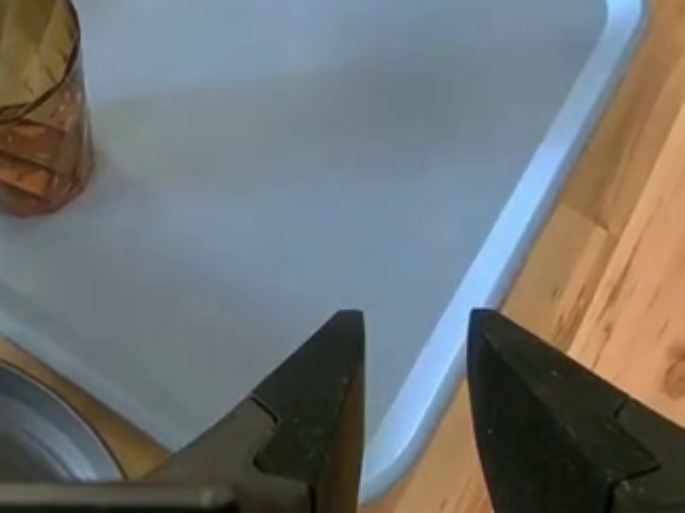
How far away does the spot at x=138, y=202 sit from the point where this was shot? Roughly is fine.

about 15 in

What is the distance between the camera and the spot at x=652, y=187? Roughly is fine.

about 17 in

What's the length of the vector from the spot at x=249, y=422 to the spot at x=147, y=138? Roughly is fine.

about 14 in

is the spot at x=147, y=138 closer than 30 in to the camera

yes

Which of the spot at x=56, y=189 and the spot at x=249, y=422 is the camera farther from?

the spot at x=56, y=189

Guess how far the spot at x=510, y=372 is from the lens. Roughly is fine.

about 3 in

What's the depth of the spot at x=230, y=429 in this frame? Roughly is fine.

about 3 in

